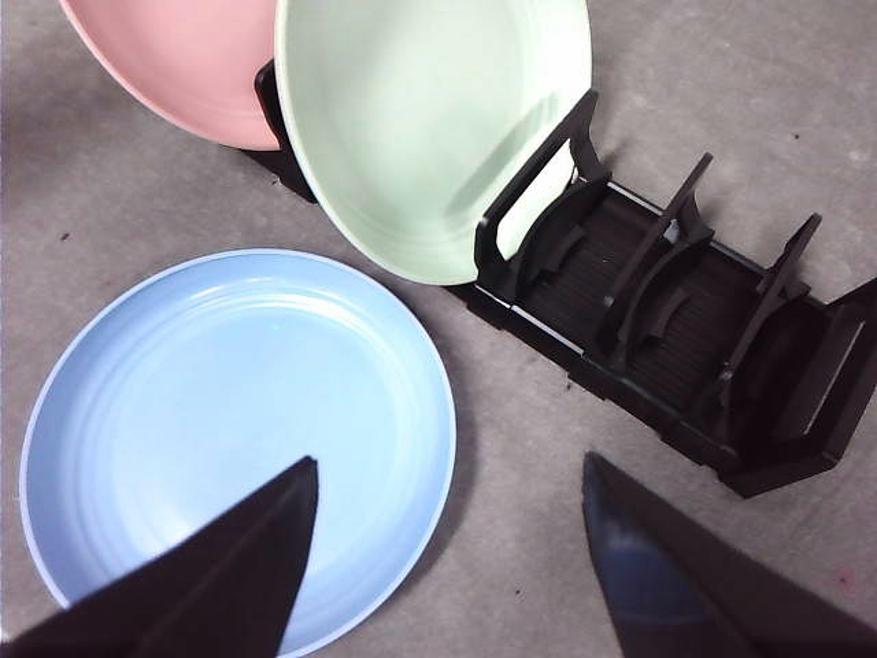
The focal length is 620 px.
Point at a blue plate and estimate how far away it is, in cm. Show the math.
Location: (241, 363)
Endpoints: (40, 397), (447, 487)
Apparent size = √((447 − 40)² + (487 − 397)²) = 417 px
True size ≈ 19.8 cm
Distance = focal length × true size ÷ apparent size = 620 × 19.8 ÷ 417 = 29.4 cm
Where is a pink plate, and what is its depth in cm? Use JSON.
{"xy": [187, 55], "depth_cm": 32.9}
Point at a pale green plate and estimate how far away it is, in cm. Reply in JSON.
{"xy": [418, 102], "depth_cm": 31.3}
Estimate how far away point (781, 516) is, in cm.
31.0
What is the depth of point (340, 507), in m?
0.30
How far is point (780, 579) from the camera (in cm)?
7.7
